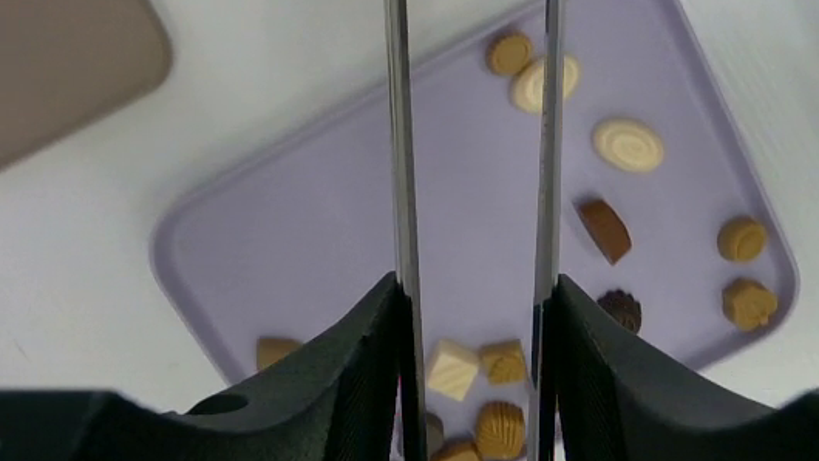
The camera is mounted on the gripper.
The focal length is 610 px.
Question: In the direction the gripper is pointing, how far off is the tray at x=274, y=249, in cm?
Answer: approximately 11.6 cm

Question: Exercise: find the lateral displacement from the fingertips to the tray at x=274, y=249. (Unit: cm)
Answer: left by 11.2 cm

